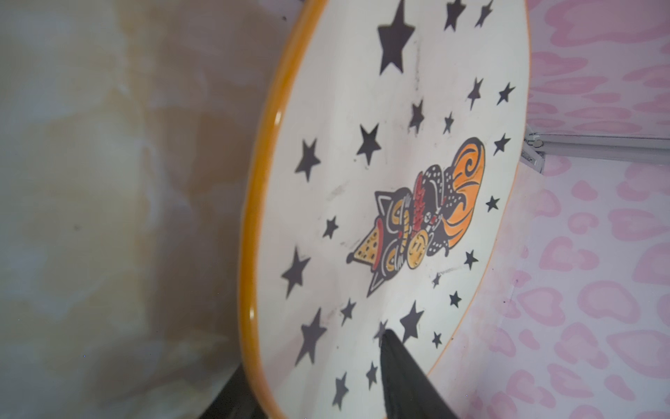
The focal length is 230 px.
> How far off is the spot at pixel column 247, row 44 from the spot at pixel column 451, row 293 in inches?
7.5
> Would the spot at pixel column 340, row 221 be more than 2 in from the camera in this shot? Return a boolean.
True
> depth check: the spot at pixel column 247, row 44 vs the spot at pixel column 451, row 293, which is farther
spot at pixel column 451, row 293
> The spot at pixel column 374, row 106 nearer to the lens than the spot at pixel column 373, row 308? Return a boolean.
True
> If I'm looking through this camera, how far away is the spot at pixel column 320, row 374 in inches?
3.7
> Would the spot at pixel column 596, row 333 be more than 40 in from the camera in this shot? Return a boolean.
False
